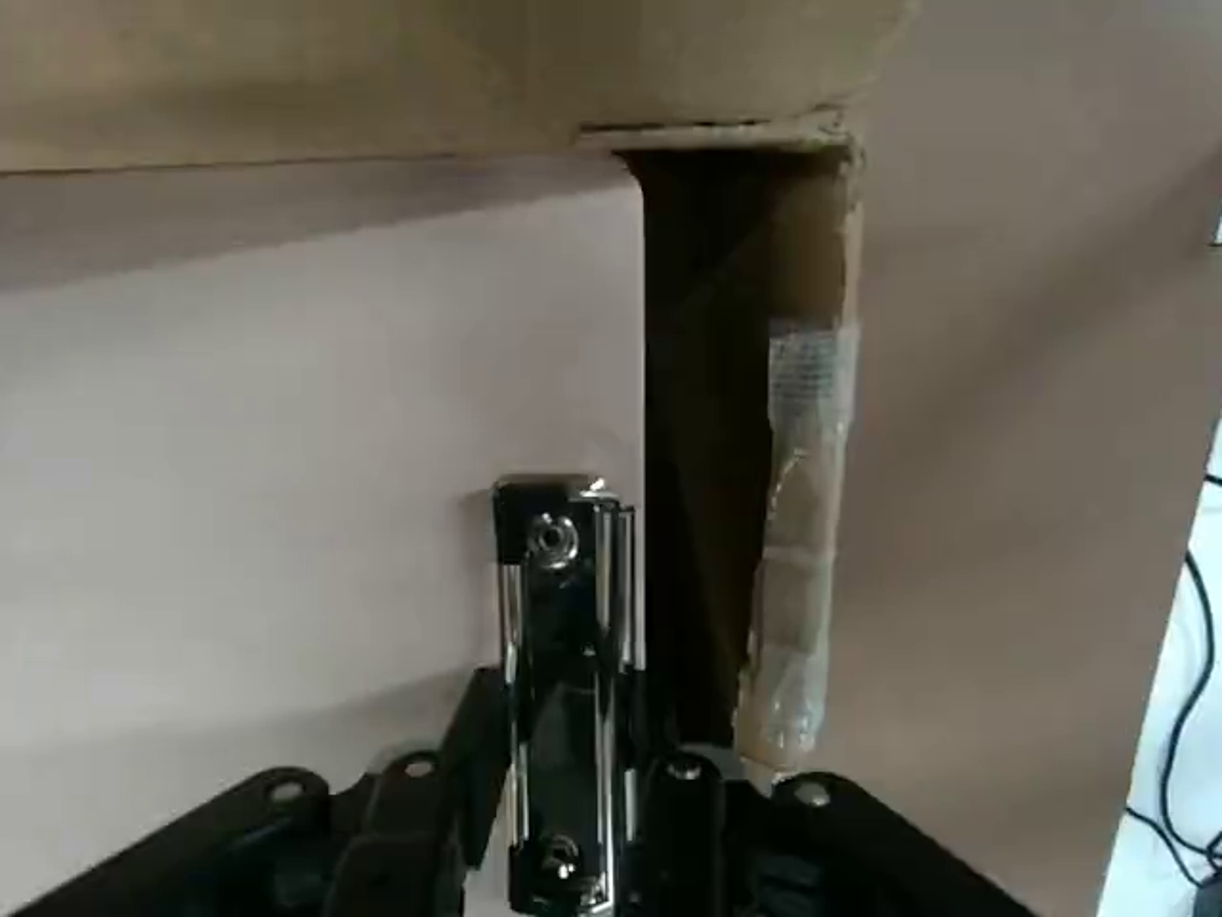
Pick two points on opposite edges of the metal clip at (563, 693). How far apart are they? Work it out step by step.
Actual size ≈ 2.3 cm
Edges: (509, 696), (629, 691)
Apparent size = √((629 - 509)² + (696 - 691)²) = 120 px
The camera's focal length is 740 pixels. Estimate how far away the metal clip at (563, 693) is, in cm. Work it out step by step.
Depth = focal length × actual size / apparent size = 740 × 2.3 / 120 = 14.2 cm
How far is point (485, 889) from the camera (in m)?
0.163
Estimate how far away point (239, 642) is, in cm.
16.6
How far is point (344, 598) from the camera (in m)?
0.161
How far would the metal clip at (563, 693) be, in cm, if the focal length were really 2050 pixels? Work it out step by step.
Depth = focal length × actual size / apparent size = 2050 × 2.3 / 120 = 39.3 cm
